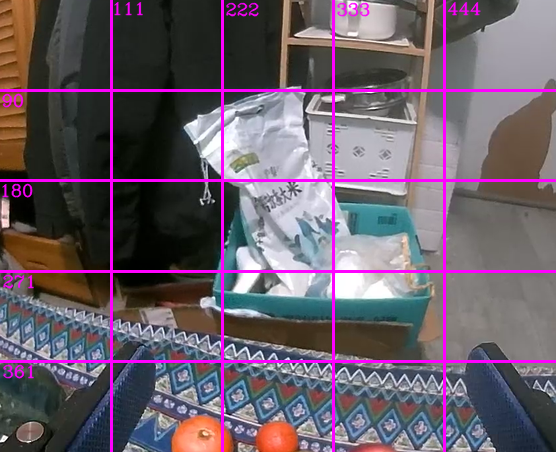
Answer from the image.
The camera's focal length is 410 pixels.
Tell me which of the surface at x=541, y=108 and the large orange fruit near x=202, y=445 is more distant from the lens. Looking at the surface at x=541, y=108 and the large orange fruit near x=202, y=445, the one further back is the surface at x=541, y=108.
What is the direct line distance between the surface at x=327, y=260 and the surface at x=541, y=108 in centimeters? The surface at x=541, y=108 lies at a distance from the surface at x=327, y=260 of about 133.1cm.
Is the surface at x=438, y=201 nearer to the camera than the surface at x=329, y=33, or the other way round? Of the surface at x=438, y=201 and the surface at x=329, y=33, the one nearer the lens is the surface at x=329, y=33.
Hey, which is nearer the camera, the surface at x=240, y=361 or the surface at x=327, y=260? Weighing the surface at x=240, y=361 against the surface at x=327, y=260 for camera distance, the nearer is the surface at x=240, y=361.
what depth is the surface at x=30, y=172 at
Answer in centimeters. The camera depth at the surface at x=30, y=172 is 78.0cm.
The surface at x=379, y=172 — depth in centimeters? The image puts the surface at x=379, y=172 at a depth of 83.5cm.
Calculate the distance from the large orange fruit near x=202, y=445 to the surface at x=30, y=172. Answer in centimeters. The estimated distance from the surface at x=30, y=172 to the large orange fruit near x=202, y=445 is 71.8cm.
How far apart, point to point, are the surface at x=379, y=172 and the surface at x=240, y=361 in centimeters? The direct distance between the surface at x=379, y=172 and the surface at x=240, y=361 works out to 51.7cm.
